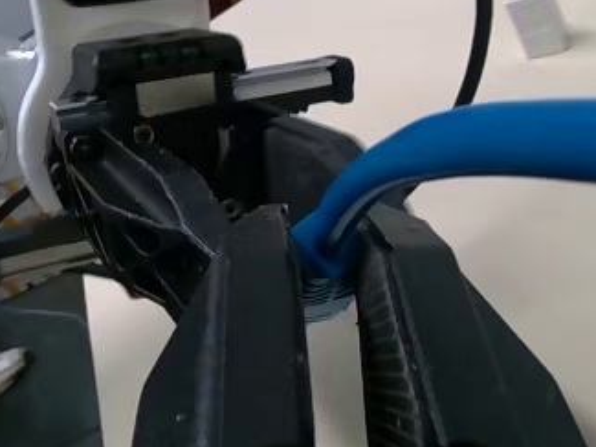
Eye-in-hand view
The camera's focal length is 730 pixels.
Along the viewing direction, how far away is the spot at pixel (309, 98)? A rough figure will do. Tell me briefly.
17cm, roughly.
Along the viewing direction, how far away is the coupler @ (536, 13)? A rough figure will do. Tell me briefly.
34cm, roughly.
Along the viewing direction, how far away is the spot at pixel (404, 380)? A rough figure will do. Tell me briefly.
7cm, roughly.
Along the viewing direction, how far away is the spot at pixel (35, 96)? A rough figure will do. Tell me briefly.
17cm, roughly.
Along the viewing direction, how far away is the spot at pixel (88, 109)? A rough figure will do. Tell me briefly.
15cm, roughly.
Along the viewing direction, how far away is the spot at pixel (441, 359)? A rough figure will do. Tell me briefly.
7cm, roughly.
